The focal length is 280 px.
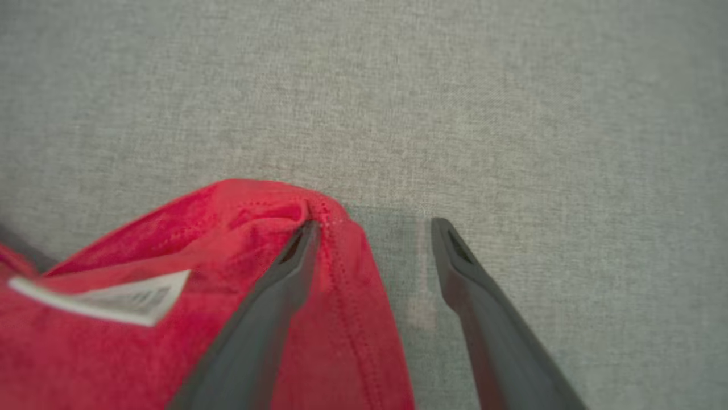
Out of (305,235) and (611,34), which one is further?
(611,34)

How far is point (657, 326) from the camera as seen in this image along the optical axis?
117 mm

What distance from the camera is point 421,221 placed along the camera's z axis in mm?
113

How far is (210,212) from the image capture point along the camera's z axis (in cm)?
10.0

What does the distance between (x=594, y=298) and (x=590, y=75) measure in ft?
0.338

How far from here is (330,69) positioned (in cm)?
12.0

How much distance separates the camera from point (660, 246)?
12.1 cm

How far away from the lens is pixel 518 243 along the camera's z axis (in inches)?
4.53

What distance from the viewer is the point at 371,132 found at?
11.7 centimetres

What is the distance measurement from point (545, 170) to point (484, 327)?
0.085 metres

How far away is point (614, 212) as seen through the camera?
120 millimetres

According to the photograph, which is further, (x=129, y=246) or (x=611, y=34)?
(x=611, y=34)

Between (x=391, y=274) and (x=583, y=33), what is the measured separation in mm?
152

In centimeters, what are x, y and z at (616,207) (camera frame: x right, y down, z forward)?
(11.2, 0.2, 12.1)

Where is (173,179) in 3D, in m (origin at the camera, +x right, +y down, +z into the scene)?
(-0.074, -0.010, 0.109)

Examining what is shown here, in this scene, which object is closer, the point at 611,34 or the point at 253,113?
the point at 253,113

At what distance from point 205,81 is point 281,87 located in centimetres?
3.2
